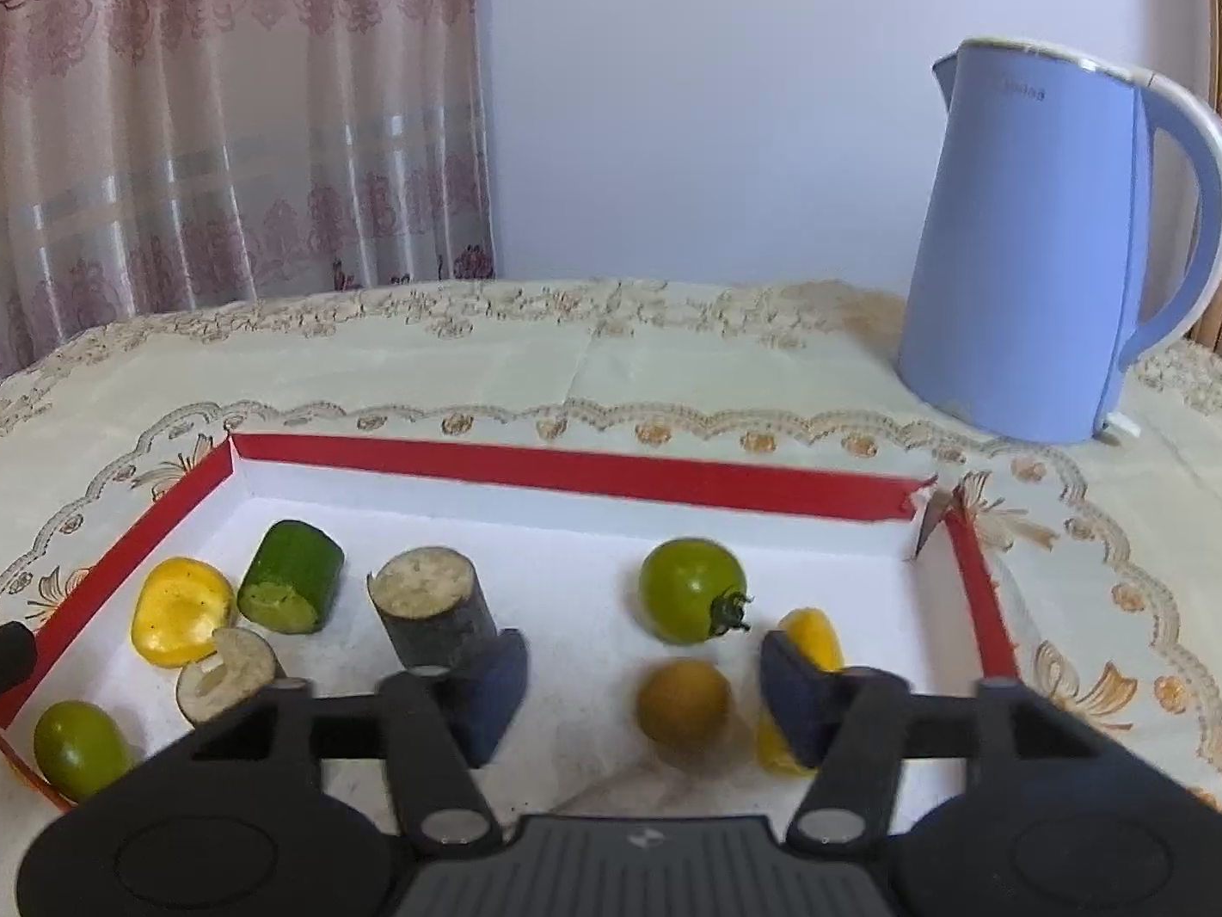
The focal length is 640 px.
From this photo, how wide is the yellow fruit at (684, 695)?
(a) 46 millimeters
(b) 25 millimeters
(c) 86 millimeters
b
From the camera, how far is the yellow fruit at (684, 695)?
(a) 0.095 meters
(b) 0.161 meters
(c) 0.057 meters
b
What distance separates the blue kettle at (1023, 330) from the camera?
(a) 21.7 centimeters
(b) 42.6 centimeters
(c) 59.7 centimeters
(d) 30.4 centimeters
d
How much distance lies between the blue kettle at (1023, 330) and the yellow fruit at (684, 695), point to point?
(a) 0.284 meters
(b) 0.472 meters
a
